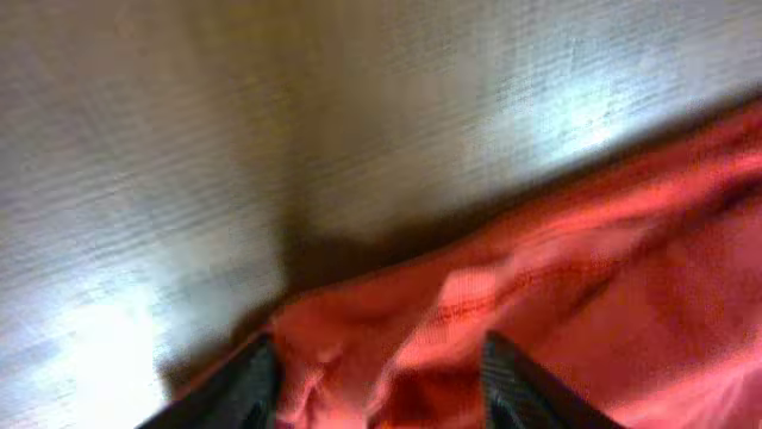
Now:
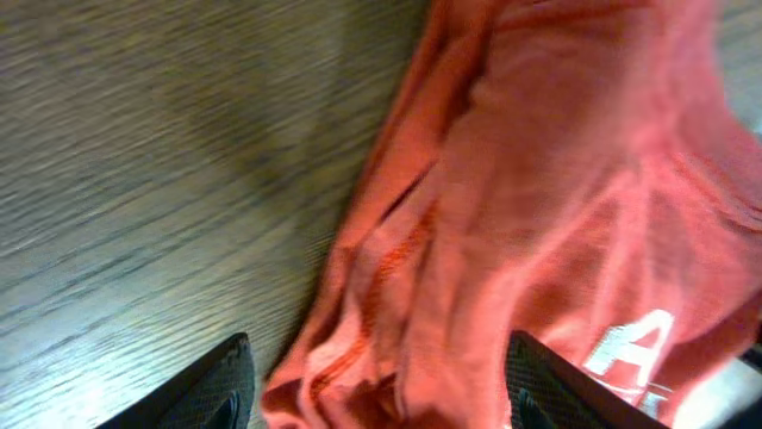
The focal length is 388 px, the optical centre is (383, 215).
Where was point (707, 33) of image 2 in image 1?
out of view
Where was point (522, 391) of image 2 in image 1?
on the gripper
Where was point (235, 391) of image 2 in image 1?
on the gripper
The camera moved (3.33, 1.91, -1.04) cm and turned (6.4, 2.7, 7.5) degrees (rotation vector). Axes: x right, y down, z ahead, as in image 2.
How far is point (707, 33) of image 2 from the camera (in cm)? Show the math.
Match in image 1: out of view, so can't triangulate
Depth ≈ 14.4 cm
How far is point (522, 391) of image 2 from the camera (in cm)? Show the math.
Match in image 1: it moves with the camera, so can't triangulate
Depth ≈ 8.5 cm
